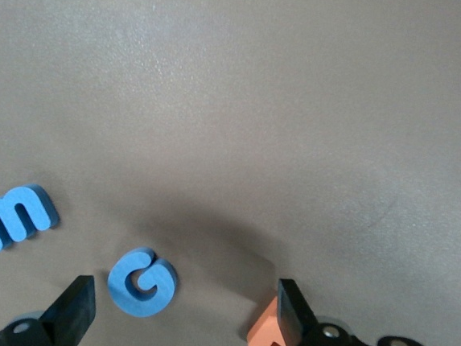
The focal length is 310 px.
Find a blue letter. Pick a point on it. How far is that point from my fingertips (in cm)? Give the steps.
Where the fingertips would meet: at (186, 292), depth ≈ 16.4 cm
Blue letter: at (158, 278), depth ≈ 14.9 cm
Forward = object depth - fingertip depth = 14.9 - 16.4 = -1.5 cm
Right of the fingertips ≈ -1.3 cm
Down from the fingertips ≈ -1.3 cm
Distance = sqrt(forward^2 + right^2 + down^2) = sqrt((-1.5)^2 + (-1.3)^2 + (-1.3)^2) = 2.4 cm
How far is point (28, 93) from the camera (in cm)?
14.7
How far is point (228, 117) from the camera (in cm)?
14.5
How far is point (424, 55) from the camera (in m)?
0.137
